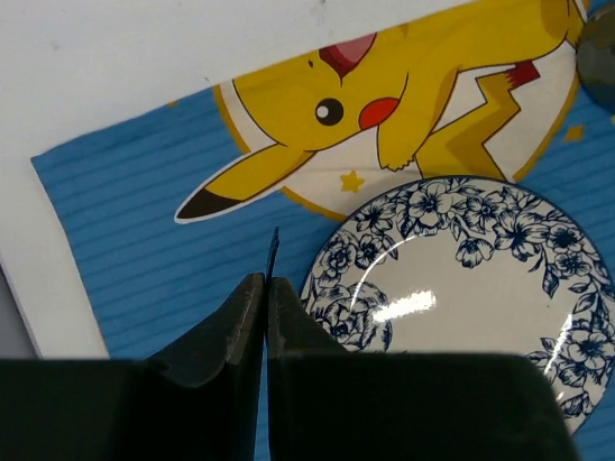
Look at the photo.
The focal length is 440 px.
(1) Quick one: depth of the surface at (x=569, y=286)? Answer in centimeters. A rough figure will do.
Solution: Approximately 30 centimeters
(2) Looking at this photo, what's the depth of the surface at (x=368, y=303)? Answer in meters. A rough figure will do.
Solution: Approximately 0.31 meters
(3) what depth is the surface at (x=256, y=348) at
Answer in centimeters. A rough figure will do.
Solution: Approximately 12 centimeters
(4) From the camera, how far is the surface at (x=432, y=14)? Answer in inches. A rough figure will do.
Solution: Approximately 12 inches
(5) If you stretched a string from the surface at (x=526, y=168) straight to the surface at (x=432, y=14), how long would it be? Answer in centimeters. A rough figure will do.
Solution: Approximately 12 centimeters
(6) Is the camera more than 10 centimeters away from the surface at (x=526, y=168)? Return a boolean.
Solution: True
